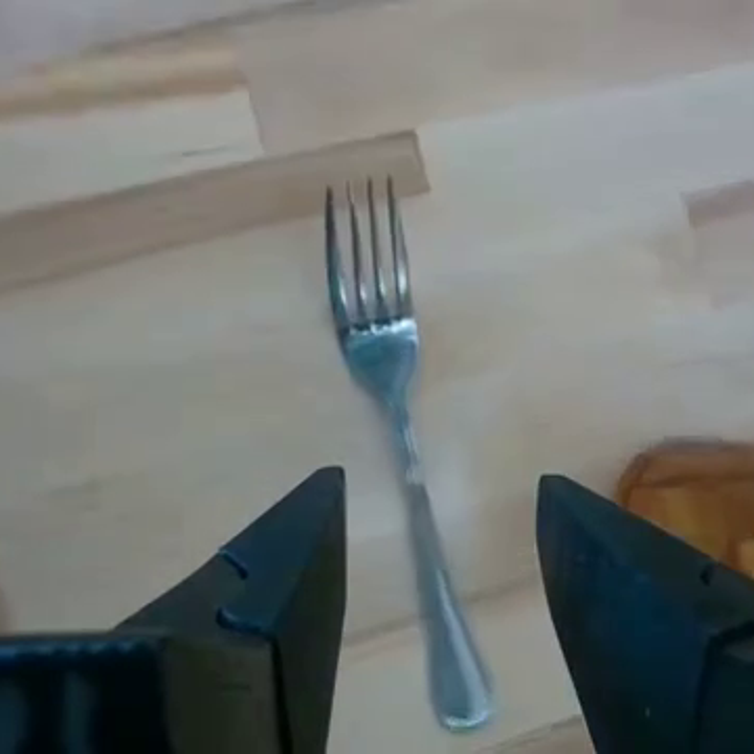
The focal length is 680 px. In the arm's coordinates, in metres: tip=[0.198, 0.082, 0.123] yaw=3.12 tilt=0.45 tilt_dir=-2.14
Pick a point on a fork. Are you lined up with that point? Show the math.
Fork: pixel (388, 398)
Where the gripper would land: (331, 450)
Error right in the picture ≈ 0.020 m
Error up in the picture ≈ 0.017 m
Picture right, in the arm's axes = (cos(yaw), sin(yaw)) = (cos(3.12), sin(3.12)) = (-1.000, 0.022)
Picture up, in the arm's axes = (-sin(yaw), cos(yaw)) = (-0.022, -1.000)
Move = error right × picture right + error up × picture up = 0.020 × (-1.000, 0.022) + 0.017 × (-0.022, -1.000) = (-0.020, -0.017) m
New position = tip + move = (0.198, 0.082) + (-0.020, -0.017) = (0.178, 0.065) m
Distance to move = √((-0.020)² + (-0.017)²) = 0.026 m
Lined up (within 0.02 m)? 0.026 ≥ 0.02, so no
